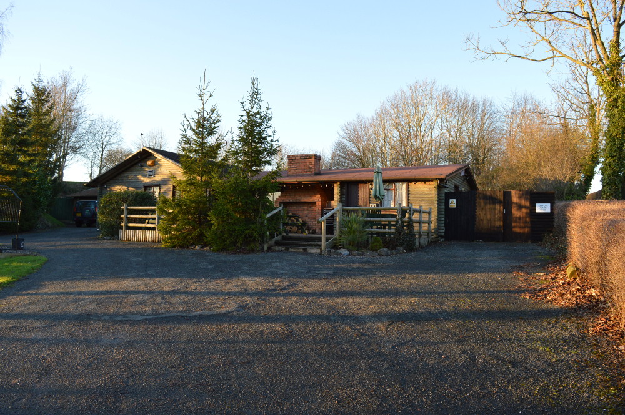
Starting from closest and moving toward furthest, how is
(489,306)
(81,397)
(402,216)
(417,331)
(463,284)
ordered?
(81,397) < (417,331) < (489,306) < (463,284) < (402,216)

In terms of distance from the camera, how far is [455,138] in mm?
34969

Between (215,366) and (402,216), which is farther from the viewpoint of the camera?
(402,216)

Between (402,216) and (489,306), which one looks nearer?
(489,306)

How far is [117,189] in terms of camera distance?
949 inches

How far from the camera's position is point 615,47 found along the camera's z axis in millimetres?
18266

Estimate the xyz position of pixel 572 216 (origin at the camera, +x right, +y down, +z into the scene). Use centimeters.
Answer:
(541, 19, 860)

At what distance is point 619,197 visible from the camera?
60.8 feet

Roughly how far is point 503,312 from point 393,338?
78.1 inches

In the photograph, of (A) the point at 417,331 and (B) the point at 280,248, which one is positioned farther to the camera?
(B) the point at 280,248

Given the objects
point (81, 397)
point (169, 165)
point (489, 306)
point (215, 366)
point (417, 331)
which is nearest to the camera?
point (81, 397)

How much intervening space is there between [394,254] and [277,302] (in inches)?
242

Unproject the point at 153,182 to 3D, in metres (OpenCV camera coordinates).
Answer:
(-8.91, -1.40, 23.17)

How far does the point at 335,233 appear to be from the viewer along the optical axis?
13.3m

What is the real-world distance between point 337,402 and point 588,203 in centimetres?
1025

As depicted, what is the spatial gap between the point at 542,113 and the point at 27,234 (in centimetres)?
2858

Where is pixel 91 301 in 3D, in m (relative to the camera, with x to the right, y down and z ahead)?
(-3.41, 1.45, 6.38)

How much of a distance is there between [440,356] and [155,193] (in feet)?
70.9

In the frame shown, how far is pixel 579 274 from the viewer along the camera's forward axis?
7082mm

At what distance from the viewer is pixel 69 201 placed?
117 ft

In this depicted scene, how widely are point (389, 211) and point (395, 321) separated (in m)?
11.9

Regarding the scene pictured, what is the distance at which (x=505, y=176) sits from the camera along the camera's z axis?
28.1 metres

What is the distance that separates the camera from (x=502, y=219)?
55.2 feet
